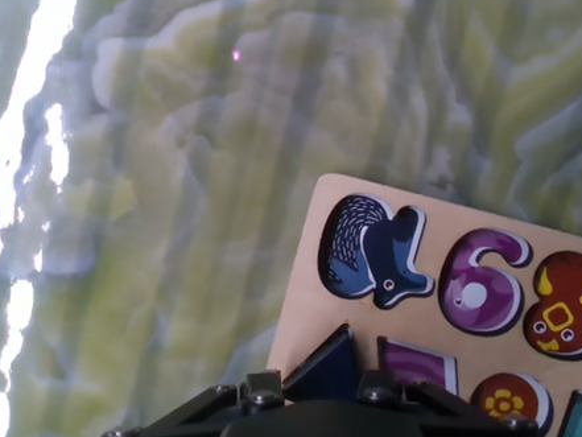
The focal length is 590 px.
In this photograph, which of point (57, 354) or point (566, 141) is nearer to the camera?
point (566, 141)

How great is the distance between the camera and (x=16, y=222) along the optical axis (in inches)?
11.40

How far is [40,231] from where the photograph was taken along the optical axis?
0.289 meters

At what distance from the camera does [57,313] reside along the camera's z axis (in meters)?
0.293

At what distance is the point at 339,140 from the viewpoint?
0.871ft

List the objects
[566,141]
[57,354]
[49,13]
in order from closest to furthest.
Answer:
1. [566,141]
2. [49,13]
3. [57,354]

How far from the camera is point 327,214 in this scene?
265mm

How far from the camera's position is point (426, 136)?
10.25 inches

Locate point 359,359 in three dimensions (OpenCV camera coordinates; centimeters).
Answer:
(3.1, 6.4, 27.0)

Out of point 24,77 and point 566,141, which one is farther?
point 24,77

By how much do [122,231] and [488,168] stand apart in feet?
0.558

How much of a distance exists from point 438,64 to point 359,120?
0.042m

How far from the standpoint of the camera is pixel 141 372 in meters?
0.291

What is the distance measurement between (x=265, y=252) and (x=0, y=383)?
0.146 metres

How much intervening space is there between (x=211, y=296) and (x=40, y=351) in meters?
0.088

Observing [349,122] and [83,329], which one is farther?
[83,329]

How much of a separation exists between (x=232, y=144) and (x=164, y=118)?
3.3cm

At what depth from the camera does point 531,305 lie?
0.258 metres

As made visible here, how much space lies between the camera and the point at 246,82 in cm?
26.8

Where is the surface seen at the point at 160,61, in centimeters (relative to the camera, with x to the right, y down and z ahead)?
(-5.8, -7.0, 27.1)

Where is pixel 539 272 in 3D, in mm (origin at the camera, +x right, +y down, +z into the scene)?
(109, 24, 256)

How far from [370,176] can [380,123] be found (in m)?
0.024

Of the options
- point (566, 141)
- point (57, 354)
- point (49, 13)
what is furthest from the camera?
point (57, 354)
